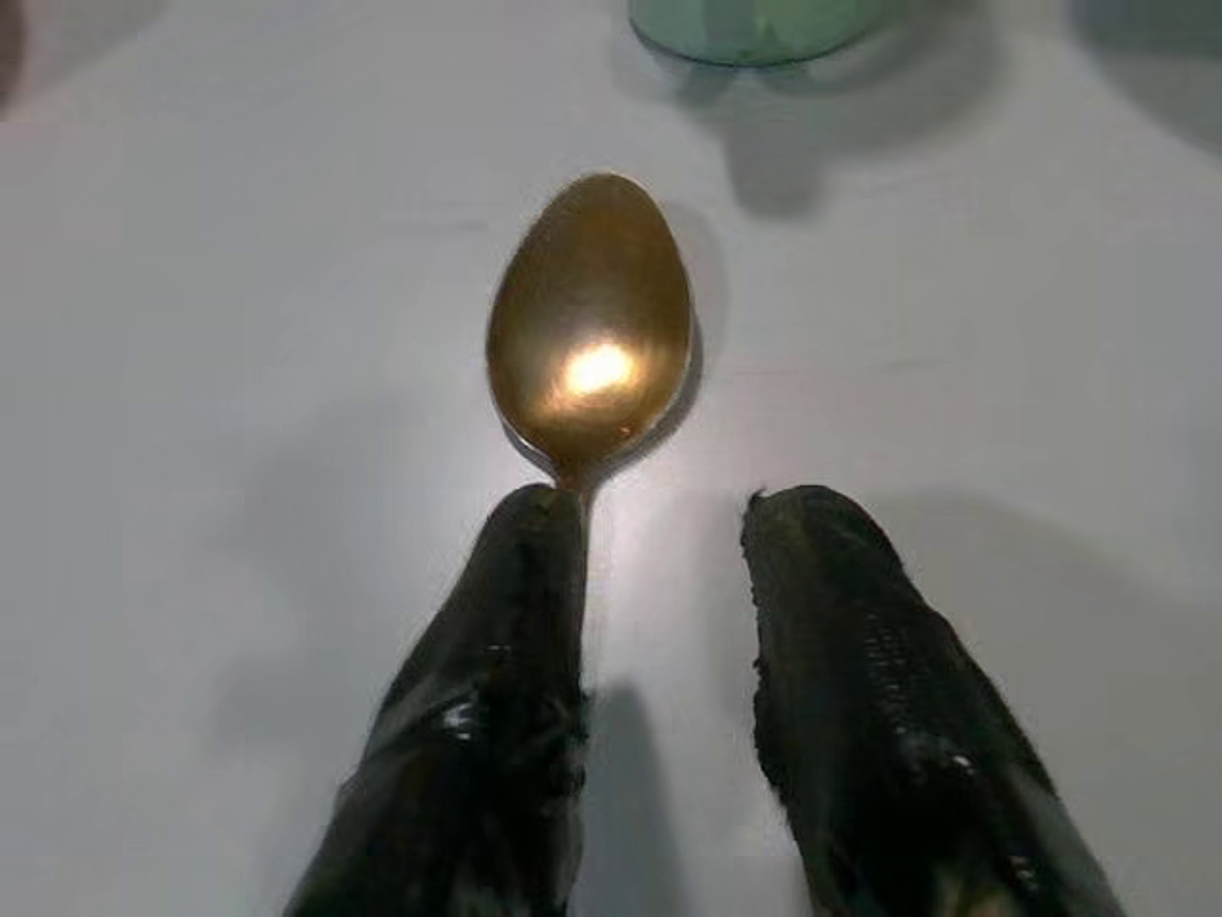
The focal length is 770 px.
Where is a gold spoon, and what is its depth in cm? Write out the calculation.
Position in the image: (592, 314)
Edge pixels: (513, 259), (672, 402)
Size in the image = sqrt((672 - 513)**2 + (402 - 259)**2) = 214 px
Physical size ~ 4.2 cm
Depth = focal length * physical size / size in the image = 770 * 4.2 / 214 = 15.1 cm
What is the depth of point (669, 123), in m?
0.175
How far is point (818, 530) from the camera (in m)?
0.092
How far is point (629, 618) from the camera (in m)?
0.118
